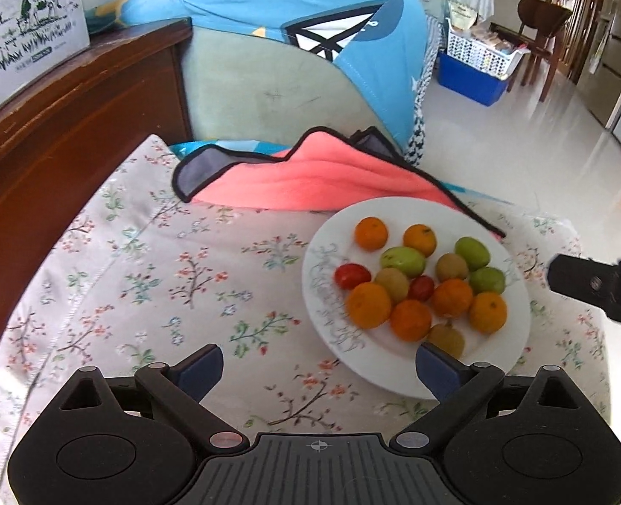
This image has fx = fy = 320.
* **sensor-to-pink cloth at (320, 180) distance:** 0.32 meters.
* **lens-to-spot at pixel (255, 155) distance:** 0.36 meters.
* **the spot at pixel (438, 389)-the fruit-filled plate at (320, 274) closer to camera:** The spot at pixel (438, 389).
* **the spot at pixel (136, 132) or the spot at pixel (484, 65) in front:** The spot at pixel (136, 132).
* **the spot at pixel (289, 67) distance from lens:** 0.34 meters.
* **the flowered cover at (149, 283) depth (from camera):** 0.26 meters.
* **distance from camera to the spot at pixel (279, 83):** 0.36 meters.
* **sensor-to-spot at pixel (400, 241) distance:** 0.29 meters.
